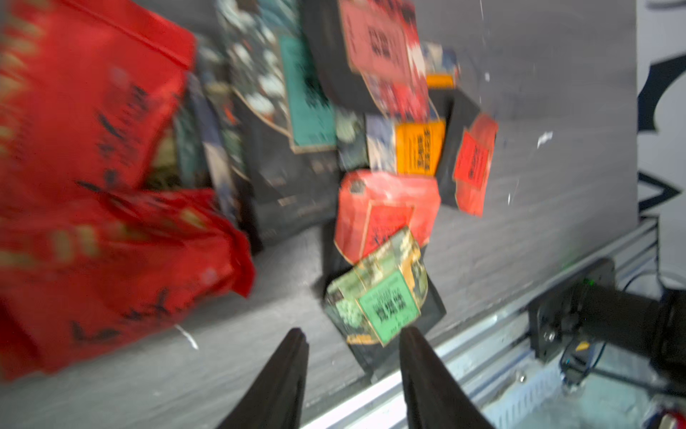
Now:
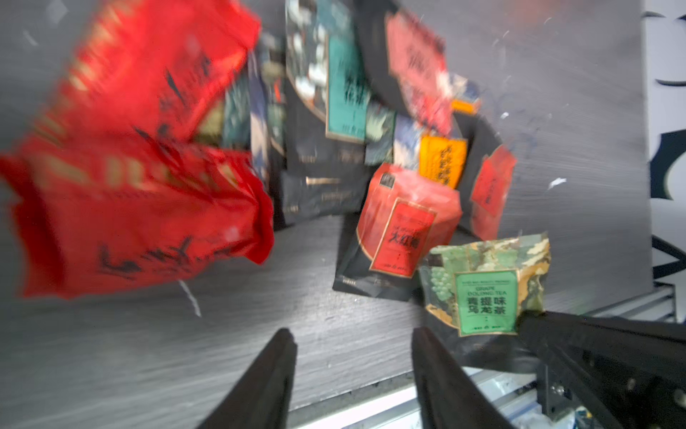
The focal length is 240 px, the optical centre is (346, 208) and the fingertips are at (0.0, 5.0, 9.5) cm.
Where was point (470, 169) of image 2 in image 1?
[450, 148]
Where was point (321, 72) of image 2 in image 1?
[276, 80]
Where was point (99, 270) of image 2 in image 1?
[75, 344]
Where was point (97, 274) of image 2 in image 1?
[75, 347]
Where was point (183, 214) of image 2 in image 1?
[151, 268]
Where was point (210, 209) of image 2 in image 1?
[181, 254]
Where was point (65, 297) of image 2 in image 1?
[48, 373]
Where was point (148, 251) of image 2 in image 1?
[123, 315]
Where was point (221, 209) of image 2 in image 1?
[193, 250]
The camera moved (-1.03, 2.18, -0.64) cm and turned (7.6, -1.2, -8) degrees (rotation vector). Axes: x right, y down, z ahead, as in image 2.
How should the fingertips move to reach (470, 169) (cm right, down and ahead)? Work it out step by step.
In image 1: (450, 148)
Lens distortion: small
Corrected for the turn = (450, 148) rotated by (-7.6, 1.2, 8) degrees = (459, 196)
Shift in y = 196 - 169 = 27 px
Pixels from centre = 196 - 208 = -12 px
Depth = (focal length * move down - pixels from centre * move ahead) / shift = (240 * 2.18 - (-12) * (-0.64)) / 27 = (523.2 - 7.68) / 27 = 515.52 / 27 = 19.1 cm
Right of the camera ~ 9.8 cm
Down from the camera ~ -2.9 cm
From the fingertips = (right, down, depth) - fingertips = (9.8, -2.9, 19.1) - (0.0, 5.0, 9.5) = (9.8, -7.9, 9.6) cm
Between the fingers? no
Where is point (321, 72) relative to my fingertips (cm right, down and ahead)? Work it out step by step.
In image 1: (276, 80)
Lens distortion: small
Corrected for the turn = (276, 80) rotated by (-7.6, 1.2, 8) degrees = (301, 111)
Shift in y = 111 - 72 = 39 px
Pixels from centre = 111 - 208 = -97 px
Depth = (focal length * move down - pixels from centre * move ahead) / shift = (240 * 2.18 - (-97) * (-0.64)) / 39 = (523.2 - 62.08) / 39 = 461.12 / 39 = 11.8 cm
Right of the camera ~ -1.2 cm
Down from the camera ~ -6.2 cm
From the fingertips = (right, down, depth) - fingertips = (-1.2, -6.2, 11.8) - (0.0, 5.0, 9.5) = (-1.2, -11.2, 2.3) cm
Between the fingers? no
